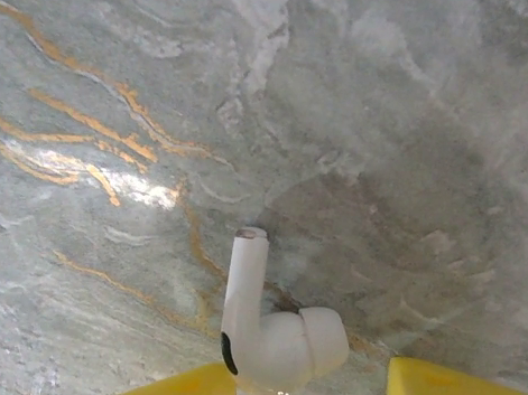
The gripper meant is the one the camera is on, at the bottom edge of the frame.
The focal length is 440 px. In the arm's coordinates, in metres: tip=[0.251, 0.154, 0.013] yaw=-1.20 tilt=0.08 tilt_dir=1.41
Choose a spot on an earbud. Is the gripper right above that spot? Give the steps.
Earbud: pixel (275, 353)
Going straight down, the gripper lands at: (313, 373)
Offset right in the image: about -0.006 m
Offset up in the image: about 0.018 m
Image right, in the arm's axes = (cos(yaw), sin(yaw)) = (cos(-1.20), sin(-1.20)) = (0.362, -0.932)
Image up, in the arm's axes = (-sin(yaw), cos(yaw)) = (0.932, 0.362)
Move = offset right * image right + offset up * image up = -0.006 * (0.362, -0.932) + 0.018 * (0.932, 0.362) = (0.015, 0.012) m
Target = tip + move = (0.251, 0.154) + (0.015, 0.012) = (0.266, 0.166) m
Length of the move = sqrt(0.015^2 + 0.012^2) = 0.019 m
Lined up (within 0.02 m)? 0.019 < 0.02, so yes
